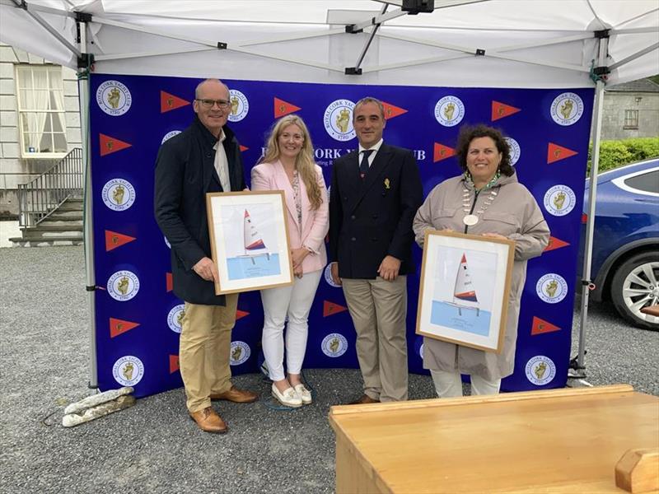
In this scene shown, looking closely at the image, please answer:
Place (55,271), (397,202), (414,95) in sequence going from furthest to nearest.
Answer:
(55,271), (414,95), (397,202)

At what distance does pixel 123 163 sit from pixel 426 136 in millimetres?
2231

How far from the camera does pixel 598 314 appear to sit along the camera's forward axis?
6.06 metres

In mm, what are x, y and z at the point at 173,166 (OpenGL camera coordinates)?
(-908, 467, -3037)

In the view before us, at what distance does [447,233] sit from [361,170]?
887 mm

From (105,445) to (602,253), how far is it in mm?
4988

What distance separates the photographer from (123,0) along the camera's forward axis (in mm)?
3225

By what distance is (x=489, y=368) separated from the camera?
276 cm

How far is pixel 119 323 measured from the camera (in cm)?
376

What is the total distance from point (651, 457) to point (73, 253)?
10400mm

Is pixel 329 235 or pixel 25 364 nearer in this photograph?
pixel 329 235

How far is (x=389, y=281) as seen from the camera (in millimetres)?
3352

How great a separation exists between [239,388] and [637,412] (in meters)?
3.04

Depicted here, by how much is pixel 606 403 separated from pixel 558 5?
9.41 feet

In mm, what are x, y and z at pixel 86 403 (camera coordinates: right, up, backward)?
(-1650, -1062, -3551)

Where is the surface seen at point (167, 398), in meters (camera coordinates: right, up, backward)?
(-1.19, -1.11, -3.82)

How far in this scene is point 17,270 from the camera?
834 cm

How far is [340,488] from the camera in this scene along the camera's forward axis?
1563mm

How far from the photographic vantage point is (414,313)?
4289 millimetres

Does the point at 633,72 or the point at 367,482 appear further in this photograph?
the point at 633,72

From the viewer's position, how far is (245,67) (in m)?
3.69

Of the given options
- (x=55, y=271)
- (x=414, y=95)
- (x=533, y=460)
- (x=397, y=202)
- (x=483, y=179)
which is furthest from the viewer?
(x=55, y=271)

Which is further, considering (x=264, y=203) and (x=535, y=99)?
(x=535, y=99)
